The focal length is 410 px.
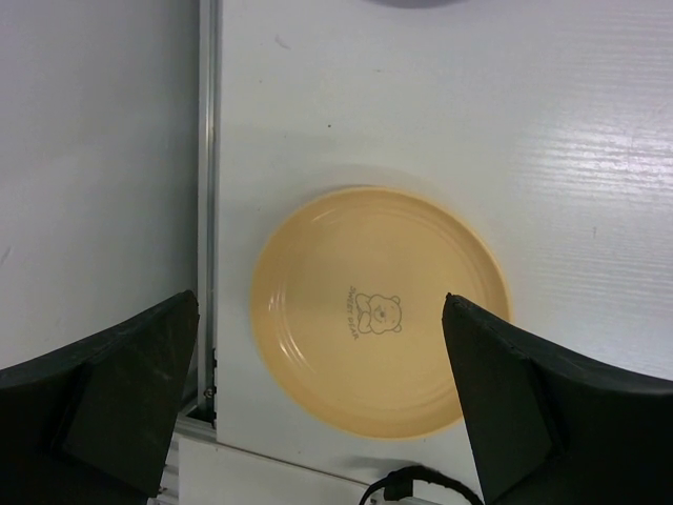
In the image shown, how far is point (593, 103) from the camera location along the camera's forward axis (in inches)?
10.26

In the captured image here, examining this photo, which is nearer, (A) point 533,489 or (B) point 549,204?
(A) point 533,489

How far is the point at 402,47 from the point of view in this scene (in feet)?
0.934

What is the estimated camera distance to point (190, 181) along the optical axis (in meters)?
0.420

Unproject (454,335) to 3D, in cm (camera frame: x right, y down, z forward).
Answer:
(3.7, 2.7, 13.3)

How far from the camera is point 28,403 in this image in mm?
67

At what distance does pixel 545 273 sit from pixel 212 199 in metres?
0.282

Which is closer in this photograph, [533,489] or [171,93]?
[533,489]

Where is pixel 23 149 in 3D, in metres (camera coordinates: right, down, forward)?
(-0.225, -0.073, 0.290)

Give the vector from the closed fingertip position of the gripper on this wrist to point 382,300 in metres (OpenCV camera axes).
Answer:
(0.039, 0.018, 0.173)

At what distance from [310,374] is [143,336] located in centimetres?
25.7

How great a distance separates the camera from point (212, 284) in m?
0.418

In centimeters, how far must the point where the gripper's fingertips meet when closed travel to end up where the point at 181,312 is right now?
4.8

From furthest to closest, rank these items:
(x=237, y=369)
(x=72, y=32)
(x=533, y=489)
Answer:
(x=237, y=369) → (x=72, y=32) → (x=533, y=489)

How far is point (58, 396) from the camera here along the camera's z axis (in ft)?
0.242

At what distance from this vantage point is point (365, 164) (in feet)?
1.011

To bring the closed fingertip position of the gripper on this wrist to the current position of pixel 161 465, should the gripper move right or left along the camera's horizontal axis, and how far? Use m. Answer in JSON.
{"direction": "left", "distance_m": 0.045}

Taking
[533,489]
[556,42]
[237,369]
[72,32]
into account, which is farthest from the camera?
[237,369]

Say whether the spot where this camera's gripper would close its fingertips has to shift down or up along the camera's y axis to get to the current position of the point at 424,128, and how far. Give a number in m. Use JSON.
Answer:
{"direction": "up", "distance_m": 0.106}

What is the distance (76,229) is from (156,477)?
0.960 feet

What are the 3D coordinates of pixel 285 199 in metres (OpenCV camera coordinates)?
(-0.044, -0.043, 0.331)

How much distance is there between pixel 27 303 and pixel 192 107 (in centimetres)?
22.2

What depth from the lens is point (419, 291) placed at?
0.313 m

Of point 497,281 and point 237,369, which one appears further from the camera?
point 237,369

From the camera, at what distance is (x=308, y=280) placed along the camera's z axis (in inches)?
13.13

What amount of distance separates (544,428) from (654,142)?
260mm

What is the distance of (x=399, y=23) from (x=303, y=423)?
1.089 ft
